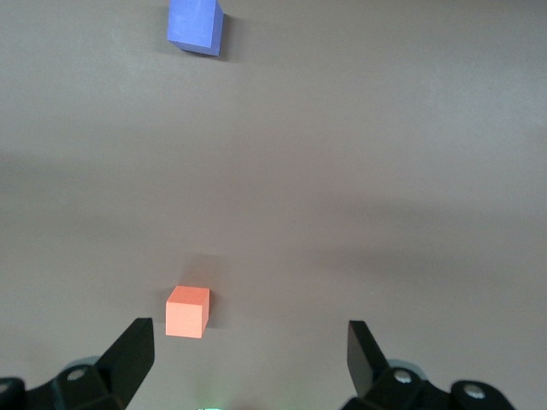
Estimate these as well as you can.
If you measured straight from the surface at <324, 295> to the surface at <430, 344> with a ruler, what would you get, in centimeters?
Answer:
roughly 22.9 centimeters
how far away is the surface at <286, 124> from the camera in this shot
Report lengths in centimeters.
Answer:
Estimated at 52.3 centimeters.
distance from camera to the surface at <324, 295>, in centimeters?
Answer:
Around 59.7 centimeters.
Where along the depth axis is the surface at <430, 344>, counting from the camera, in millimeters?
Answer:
Close to 620 millimeters.
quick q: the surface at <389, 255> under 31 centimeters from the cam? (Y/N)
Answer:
N
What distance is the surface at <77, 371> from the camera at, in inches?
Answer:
Close to 5.2 inches.
